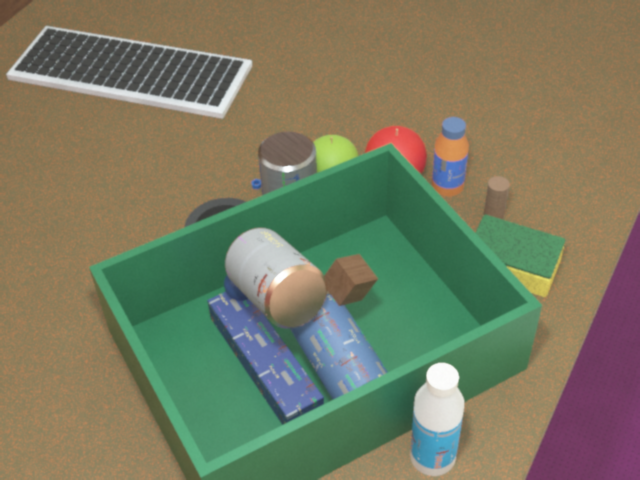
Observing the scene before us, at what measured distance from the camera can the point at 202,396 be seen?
108.5 centimetres

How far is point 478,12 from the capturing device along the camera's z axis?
5.172 ft

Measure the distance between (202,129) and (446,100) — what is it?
36.7cm

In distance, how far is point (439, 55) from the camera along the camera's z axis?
150.2cm

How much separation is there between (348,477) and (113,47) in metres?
0.826

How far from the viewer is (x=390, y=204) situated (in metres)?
1.241

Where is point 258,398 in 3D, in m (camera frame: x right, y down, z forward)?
(-0.070, 0.180, 1.081)

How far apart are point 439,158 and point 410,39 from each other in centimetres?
35.3

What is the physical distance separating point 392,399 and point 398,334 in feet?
0.542

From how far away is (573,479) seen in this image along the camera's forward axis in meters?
1.903

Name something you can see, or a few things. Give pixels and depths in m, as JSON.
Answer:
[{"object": "cylinder", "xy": [496, 197], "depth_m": 1.219}, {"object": "box", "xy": [265, 358], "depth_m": 1.073}]

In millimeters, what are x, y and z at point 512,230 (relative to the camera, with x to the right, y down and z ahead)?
(241, -12, 1193)

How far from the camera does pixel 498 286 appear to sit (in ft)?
3.485

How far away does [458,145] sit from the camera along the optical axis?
4.042 ft

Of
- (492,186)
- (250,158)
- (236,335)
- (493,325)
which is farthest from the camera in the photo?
(250,158)

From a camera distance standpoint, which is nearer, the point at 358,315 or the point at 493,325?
the point at 493,325

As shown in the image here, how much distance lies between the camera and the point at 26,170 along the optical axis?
134.8 centimetres
